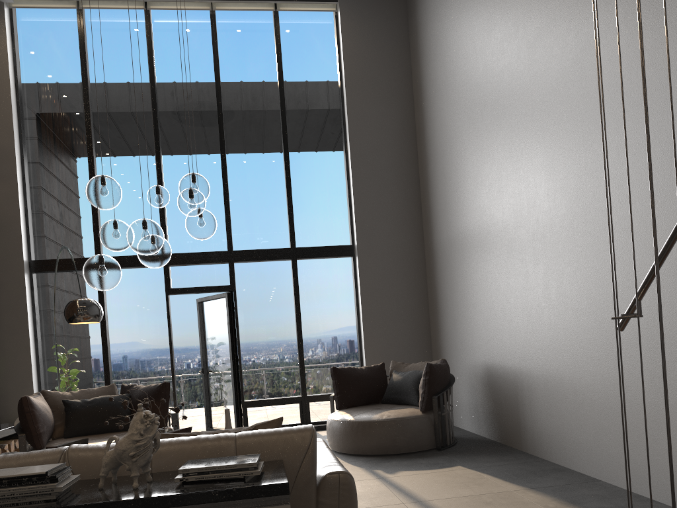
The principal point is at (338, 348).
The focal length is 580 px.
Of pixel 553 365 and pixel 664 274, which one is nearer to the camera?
pixel 664 274

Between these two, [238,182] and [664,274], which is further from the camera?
[238,182]

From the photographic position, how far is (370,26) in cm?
797

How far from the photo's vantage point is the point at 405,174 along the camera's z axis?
803 cm

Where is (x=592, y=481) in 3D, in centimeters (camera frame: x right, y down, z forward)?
(187, 98, 426)

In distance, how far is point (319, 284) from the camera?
8119 mm

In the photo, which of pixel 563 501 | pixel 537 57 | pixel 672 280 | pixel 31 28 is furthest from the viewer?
pixel 31 28

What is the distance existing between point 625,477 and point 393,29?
22.2 ft

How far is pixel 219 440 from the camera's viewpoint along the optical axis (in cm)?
232

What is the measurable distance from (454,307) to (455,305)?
4 cm

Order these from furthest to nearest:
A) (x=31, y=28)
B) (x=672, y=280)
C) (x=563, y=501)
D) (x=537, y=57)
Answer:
(x=31, y=28) → (x=537, y=57) → (x=563, y=501) → (x=672, y=280)

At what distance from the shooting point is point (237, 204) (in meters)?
7.96

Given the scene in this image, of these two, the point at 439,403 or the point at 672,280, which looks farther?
the point at 439,403

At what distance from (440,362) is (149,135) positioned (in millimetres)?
4966

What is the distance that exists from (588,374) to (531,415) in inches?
41.3

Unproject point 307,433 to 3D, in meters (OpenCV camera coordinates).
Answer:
(-0.13, 0.35, 2.36)

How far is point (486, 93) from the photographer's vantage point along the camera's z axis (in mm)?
5728

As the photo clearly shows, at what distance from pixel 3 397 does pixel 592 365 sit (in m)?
6.79

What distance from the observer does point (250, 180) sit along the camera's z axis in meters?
7.99

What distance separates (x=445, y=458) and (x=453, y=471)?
53 centimetres

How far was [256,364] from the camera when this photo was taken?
799cm

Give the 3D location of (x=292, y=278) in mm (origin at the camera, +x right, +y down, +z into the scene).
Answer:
(-639, -965, 8042)

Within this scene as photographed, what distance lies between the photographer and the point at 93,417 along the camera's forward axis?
5832mm
